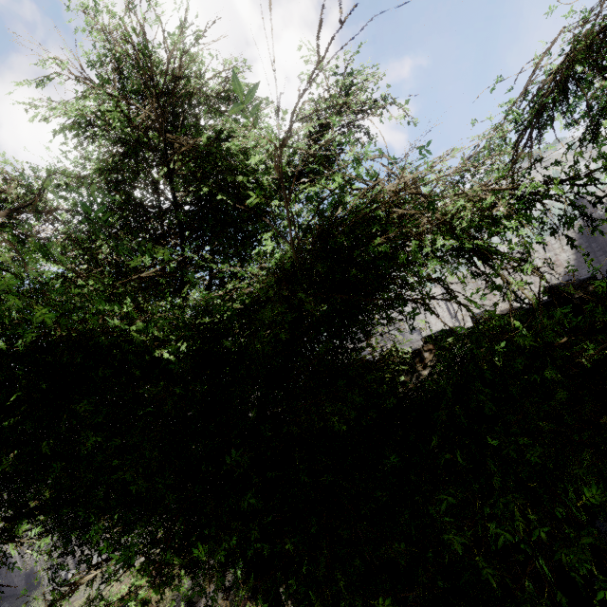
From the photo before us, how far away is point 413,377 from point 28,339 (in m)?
8.20

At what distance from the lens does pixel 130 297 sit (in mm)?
1387

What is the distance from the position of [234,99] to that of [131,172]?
12.1 ft

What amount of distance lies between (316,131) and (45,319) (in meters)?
5.27

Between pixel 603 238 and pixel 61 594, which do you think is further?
pixel 603 238

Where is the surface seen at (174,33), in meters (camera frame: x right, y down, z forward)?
(-1.28, -2.67, 3.01)

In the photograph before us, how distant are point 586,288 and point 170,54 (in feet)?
28.6

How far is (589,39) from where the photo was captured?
1.86 m

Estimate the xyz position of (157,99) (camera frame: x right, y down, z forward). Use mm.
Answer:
(-1644, -2308, 3428)

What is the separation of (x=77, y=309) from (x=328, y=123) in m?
5.26

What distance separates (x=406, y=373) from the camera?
8.14m

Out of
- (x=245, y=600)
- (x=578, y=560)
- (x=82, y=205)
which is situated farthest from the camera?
(x=245, y=600)

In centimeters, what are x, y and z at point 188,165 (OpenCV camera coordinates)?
(-166, -198, 436)

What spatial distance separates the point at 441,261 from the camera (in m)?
2.53

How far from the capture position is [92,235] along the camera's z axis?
216 inches

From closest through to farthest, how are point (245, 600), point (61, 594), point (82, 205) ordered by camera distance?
point (82, 205) → point (61, 594) → point (245, 600)

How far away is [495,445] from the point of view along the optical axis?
211 centimetres

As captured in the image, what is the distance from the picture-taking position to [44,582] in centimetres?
2141

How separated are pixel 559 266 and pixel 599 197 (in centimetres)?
2691

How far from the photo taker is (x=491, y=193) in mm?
2777

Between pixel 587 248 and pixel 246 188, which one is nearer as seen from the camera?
pixel 246 188

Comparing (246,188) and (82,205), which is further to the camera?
(246,188)

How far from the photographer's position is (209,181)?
4383mm
